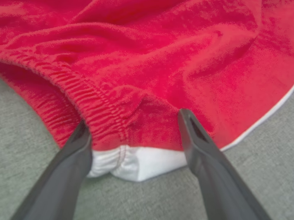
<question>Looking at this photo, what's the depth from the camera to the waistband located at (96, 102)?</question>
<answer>10.1 centimetres</answer>
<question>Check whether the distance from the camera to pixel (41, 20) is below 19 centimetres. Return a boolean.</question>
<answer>True</answer>
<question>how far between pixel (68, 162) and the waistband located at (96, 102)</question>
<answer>3.7 centimetres</answer>
